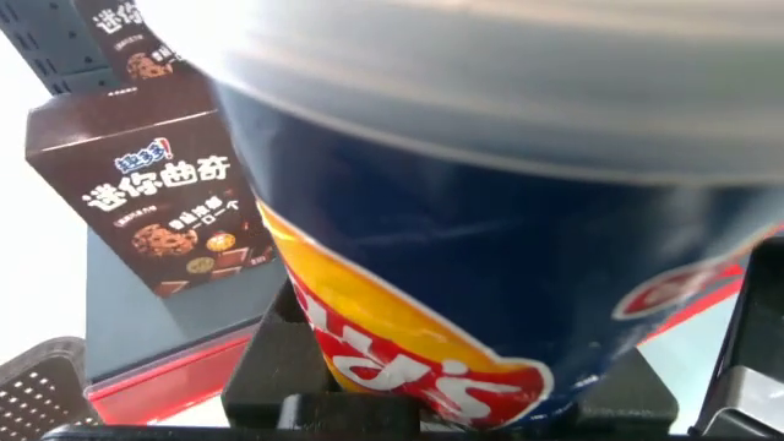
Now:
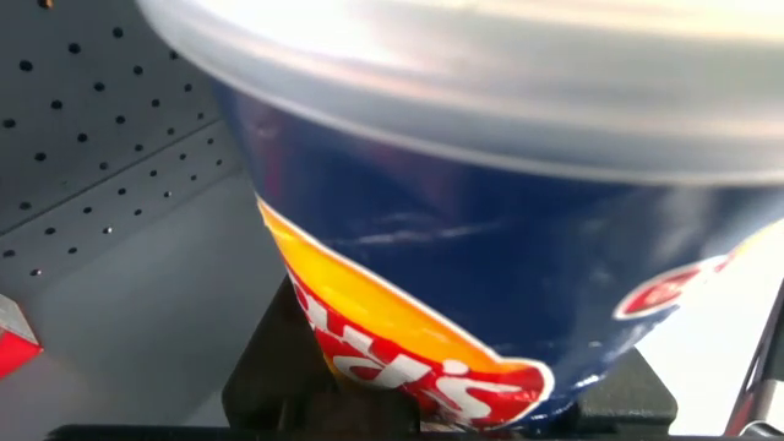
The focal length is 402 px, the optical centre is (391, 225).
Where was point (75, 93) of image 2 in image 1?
out of view
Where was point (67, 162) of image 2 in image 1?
out of view
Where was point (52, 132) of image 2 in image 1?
out of view
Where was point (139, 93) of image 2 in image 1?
out of view
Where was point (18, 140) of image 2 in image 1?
out of view
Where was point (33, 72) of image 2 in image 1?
out of view
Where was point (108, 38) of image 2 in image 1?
out of view
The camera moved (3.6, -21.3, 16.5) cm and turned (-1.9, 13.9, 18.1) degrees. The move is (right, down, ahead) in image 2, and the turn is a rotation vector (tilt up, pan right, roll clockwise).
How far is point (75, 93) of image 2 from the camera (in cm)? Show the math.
In image 1: out of view, so can't triangulate
Estimated depth ≈ 21.7 cm
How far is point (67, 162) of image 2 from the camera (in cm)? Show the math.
In image 1: out of view, so can't triangulate
Estimated depth ≈ 23.3 cm
